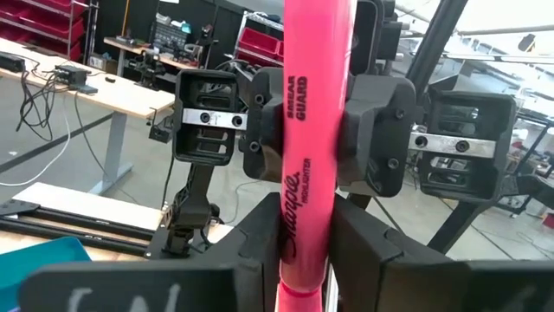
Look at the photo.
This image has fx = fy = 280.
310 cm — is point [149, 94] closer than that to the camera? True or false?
true
